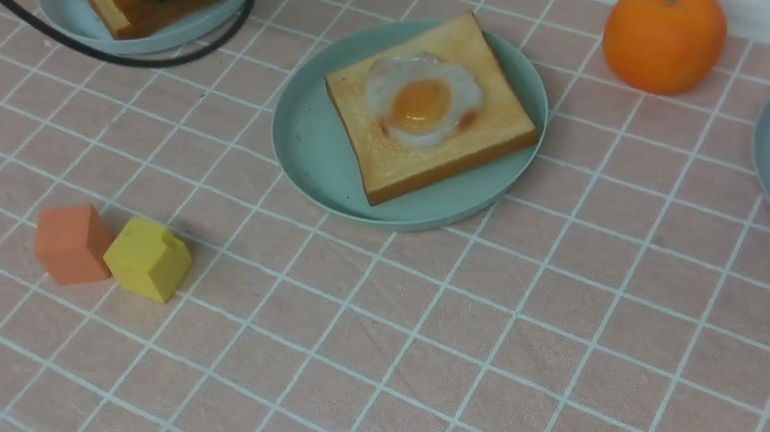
**Question:** Planning a pinch grasp on the fried egg at (423,90): how wide is it?
[a] 138mm
[b] 77mm
**Answer:** b

**Question:** Could a parallel gripper set to 100mm close around the yellow block at (146,257)?
[a] No
[b] Yes
**Answer:** b

**Question:** How wide does the hand have to open to take the orange block at (74,238)?
[a] 47mm
[b] 97mm
[c] 23mm
**Answer:** a

**Question:** If I'm looking through this camera, how far away is the fried egg at (423,90)?
[a] 565mm
[b] 362mm
**Answer:** a

**Question:** How distant is the orange block at (74,238) from the fried egg at (423,90)?
[a] 148mm
[b] 399mm
[c] 90mm
[d] 243mm
**Answer:** d

